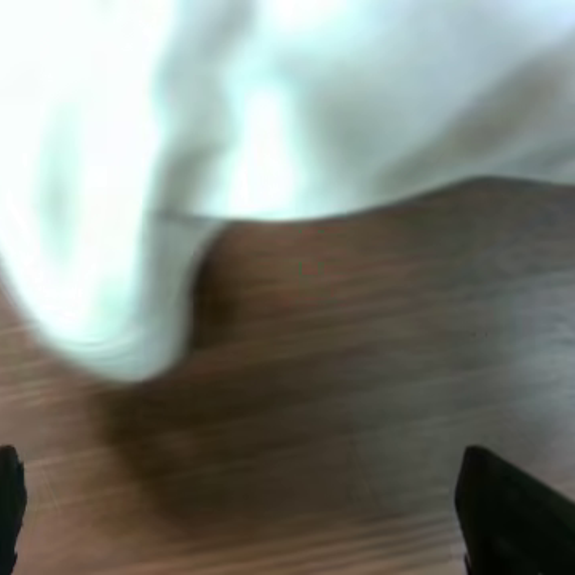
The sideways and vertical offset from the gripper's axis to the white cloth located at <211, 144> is 6 mm left and 52 mm up.
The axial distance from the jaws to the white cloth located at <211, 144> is 38 mm.
